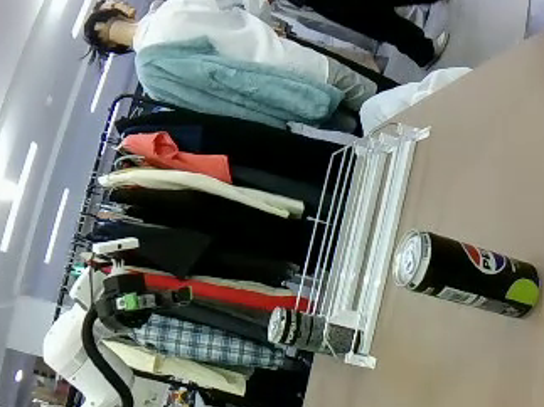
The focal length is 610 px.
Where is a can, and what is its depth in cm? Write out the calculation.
Location: (437, 266)
Opposite edges: (460, 301), (474, 246)
Size in pixels = √((474 − 460)² + (301 − 246)²) = 57 px
Actual size ≈ 5.2 cm
Depth = focal length × actual size ÷ size in pixels = 610 × 5.2 ÷ 57 = 55.6 cm
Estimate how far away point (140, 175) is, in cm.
135.4
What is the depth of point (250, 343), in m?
1.68
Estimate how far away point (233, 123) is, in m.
1.55
